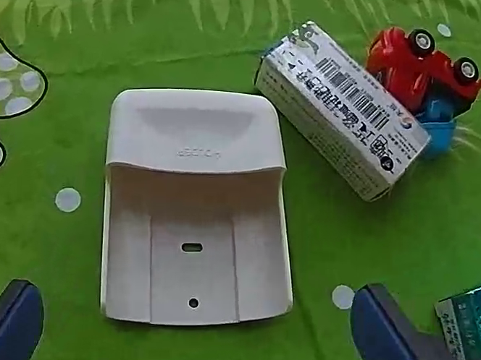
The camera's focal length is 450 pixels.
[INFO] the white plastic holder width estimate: 6.4 cm
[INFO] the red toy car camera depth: 17.8 cm
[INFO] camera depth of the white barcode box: 16.8 cm
